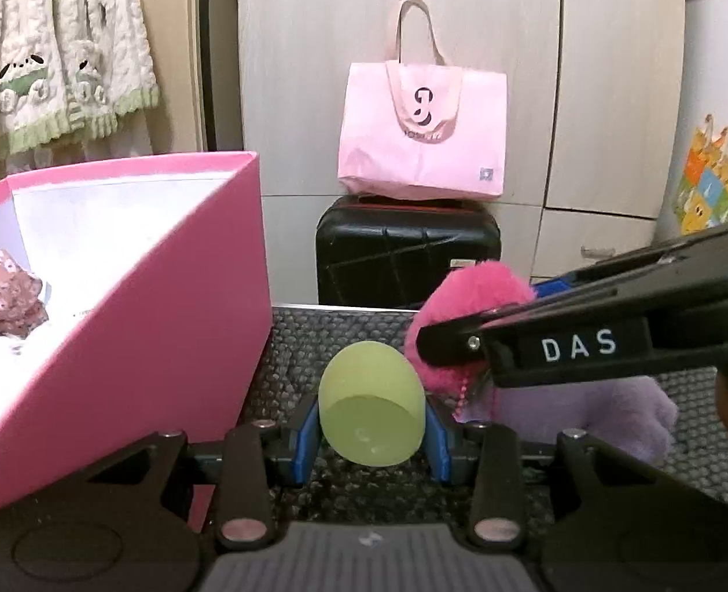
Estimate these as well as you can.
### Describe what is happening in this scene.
A black gripper with blue pads is holding a rounded yellow-green object above a dark textured surface, while a second black gripper arm reaches in from the right to a fluffy pink item. An open pink container with a white interior stands on the left, and a fuzzy purple object lies on the right. Light-coloured cabinets, bags and hanging knitwear are in the background.

### Compare the depth of the spot at (602, 303) and the pink box seen at (143, 351); which is closer to the camera?
spot at (602, 303)

### The spot at (210, 289) or the yellow-green squishy egg seen at (372, 415), which one's closer?
yellow-green squishy egg seen at (372, 415)

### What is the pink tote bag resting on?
The pink tote bag is resting on top of a black suitcase.

### camera to the spot at (451, 7) distance pls
In m, please. Digits only.
0.74

